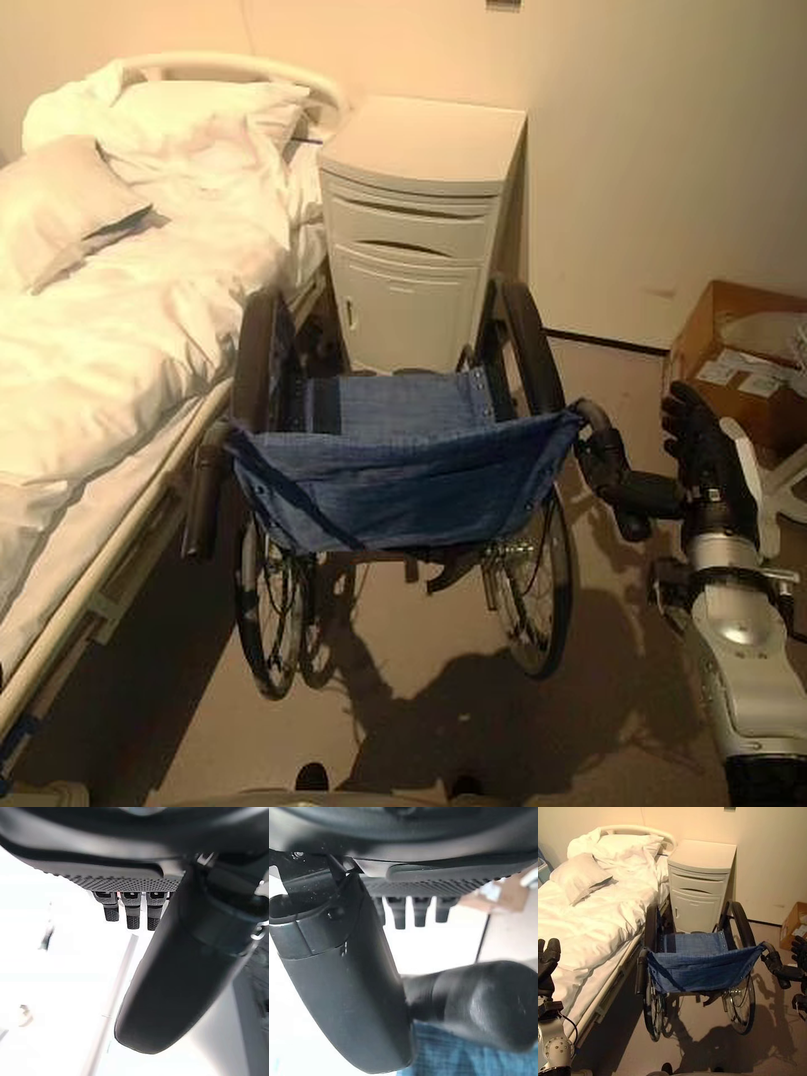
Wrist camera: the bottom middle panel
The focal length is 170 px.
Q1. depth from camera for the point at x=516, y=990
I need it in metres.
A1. 0.061

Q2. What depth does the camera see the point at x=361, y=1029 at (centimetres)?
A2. 7.4

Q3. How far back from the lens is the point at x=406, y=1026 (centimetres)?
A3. 8.8

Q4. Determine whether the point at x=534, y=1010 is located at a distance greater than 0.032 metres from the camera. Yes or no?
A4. Yes

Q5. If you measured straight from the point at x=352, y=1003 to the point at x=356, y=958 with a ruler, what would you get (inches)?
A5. 0.8

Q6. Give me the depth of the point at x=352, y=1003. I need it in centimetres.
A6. 6.9

